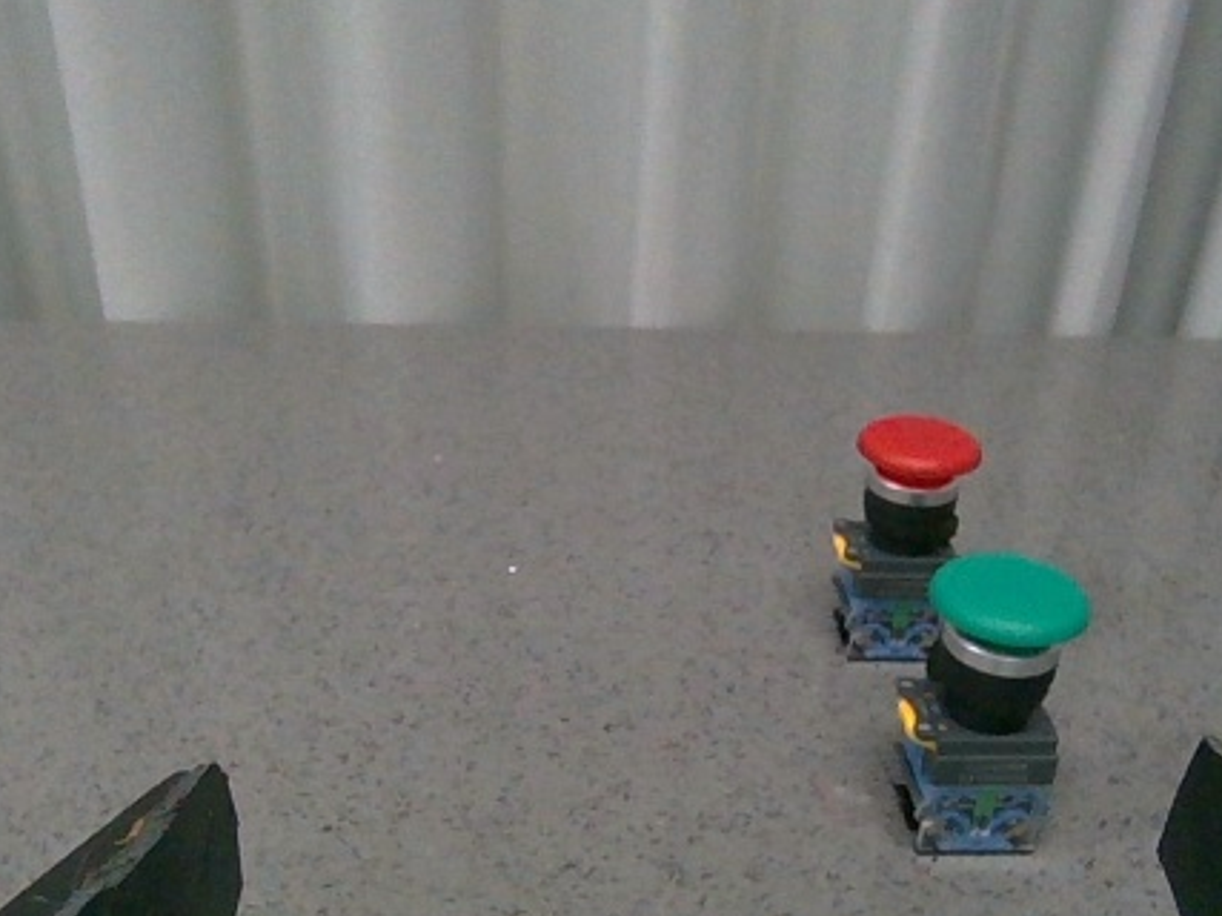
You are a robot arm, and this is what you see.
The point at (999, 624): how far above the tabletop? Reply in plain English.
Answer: Measured up from the tabletop, the point at (999, 624) is at 7.2 cm.
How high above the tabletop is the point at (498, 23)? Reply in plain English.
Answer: Measured up from the tabletop, the point at (498, 23) is at 16.1 cm.
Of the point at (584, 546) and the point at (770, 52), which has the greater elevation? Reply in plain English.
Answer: Of the point at (584, 546) and the point at (770, 52), the point at (770, 52) is higher.
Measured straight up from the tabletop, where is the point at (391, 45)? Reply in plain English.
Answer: Measured up from the tabletop, the point at (391, 45) is at 15.2 cm.
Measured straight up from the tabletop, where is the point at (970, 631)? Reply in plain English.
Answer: Relative to the tabletop, the height of the point at (970, 631) is 6.9 cm.
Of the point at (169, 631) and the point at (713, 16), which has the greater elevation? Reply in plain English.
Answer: Of the point at (169, 631) and the point at (713, 16), the point at (713, 16) is higher.
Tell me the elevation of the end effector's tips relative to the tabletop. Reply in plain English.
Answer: The fingertips are 15.2 cm off the tabletop.
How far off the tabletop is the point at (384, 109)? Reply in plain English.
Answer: The point at (384, 109) is 12.0 cm above the tabletop.
